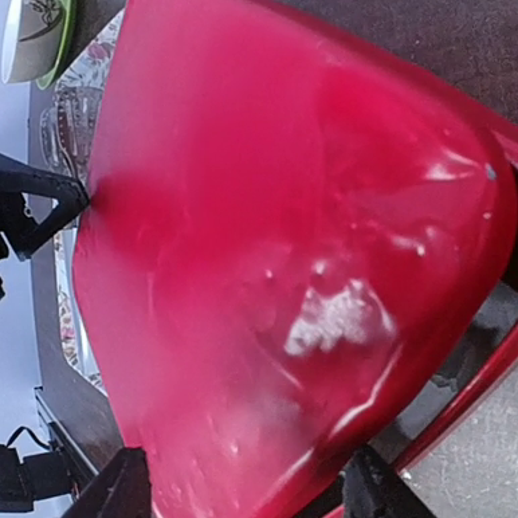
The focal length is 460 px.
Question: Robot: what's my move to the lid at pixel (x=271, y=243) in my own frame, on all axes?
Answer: 0.2 inches right, then 1.7 inches up, then 1.0 inches forward

